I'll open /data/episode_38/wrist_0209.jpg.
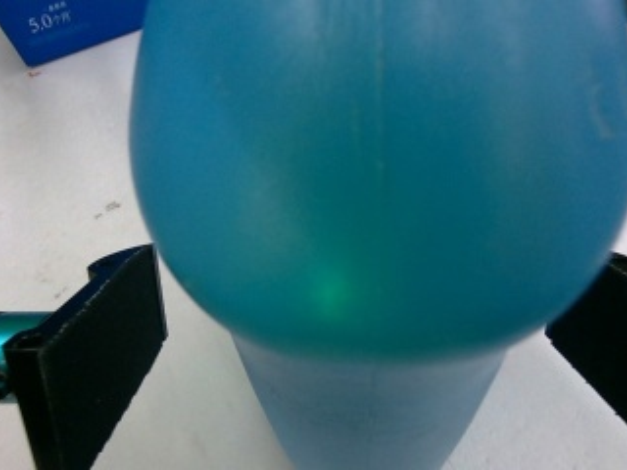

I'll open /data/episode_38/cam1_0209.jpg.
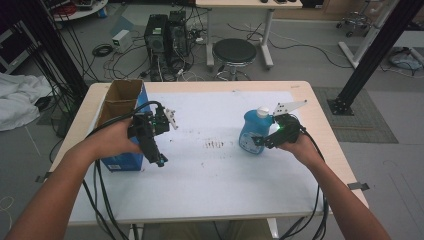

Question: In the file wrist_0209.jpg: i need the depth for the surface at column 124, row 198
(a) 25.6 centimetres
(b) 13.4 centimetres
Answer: (a) 25.6 centimetres

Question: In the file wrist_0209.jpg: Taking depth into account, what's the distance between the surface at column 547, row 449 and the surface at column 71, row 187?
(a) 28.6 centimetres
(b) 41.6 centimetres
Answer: (a) 28.6 centimetres

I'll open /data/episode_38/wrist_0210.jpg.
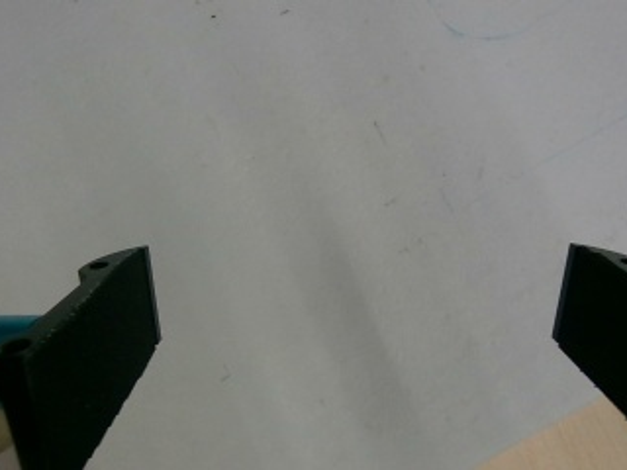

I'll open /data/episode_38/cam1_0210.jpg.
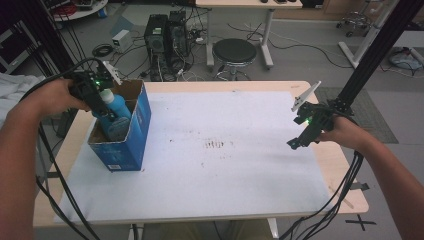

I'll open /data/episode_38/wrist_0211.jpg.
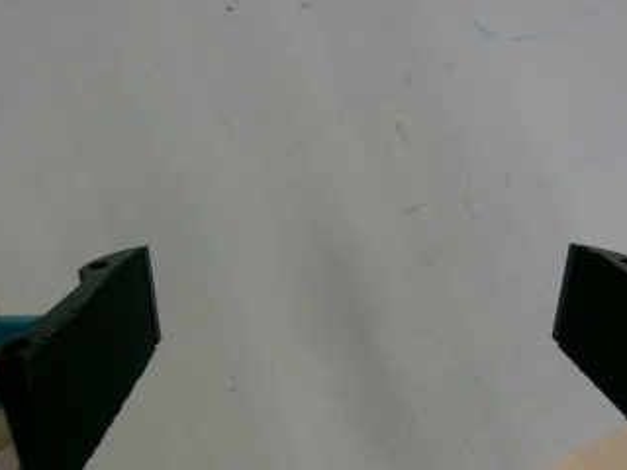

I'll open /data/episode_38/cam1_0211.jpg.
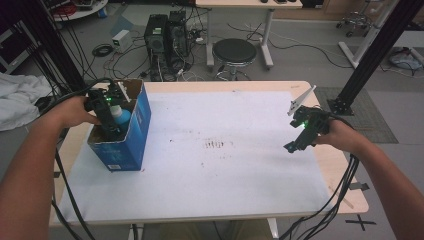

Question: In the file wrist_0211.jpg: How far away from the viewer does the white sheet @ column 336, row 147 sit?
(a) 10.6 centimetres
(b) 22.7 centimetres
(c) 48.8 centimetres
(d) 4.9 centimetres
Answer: (b) 22.7 centimetres

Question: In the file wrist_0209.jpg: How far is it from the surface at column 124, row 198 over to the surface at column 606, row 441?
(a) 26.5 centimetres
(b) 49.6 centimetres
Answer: (a) 26.5 centimetres

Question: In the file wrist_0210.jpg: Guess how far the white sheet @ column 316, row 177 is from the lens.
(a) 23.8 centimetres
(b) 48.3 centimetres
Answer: (a) 23.8 centimetres

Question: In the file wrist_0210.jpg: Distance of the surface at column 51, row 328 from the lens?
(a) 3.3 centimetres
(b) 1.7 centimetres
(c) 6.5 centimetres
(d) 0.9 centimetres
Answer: (c) 6.5 centimetres

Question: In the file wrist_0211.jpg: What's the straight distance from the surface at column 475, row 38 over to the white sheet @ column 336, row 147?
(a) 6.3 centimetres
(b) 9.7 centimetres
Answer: (b) 9.7 centimetres

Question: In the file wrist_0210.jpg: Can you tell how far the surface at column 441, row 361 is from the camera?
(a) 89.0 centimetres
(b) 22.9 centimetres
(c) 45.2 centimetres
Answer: (b) 22.9 centimetres

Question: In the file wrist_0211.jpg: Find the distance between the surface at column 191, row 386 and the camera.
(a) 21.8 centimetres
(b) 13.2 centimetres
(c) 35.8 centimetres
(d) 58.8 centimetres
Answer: (a) 21.8 centimetres

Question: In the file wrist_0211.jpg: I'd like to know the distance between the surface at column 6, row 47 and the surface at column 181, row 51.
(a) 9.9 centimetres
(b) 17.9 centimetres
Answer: (a) 9.9 centimetres

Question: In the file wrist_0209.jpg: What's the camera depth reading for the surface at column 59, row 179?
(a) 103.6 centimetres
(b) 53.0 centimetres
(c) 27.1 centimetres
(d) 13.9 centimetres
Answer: (c) 27.1 centimetres

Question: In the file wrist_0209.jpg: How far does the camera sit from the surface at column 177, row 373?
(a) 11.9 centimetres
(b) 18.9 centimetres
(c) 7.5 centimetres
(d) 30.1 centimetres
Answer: (b) 18.9 centimetres

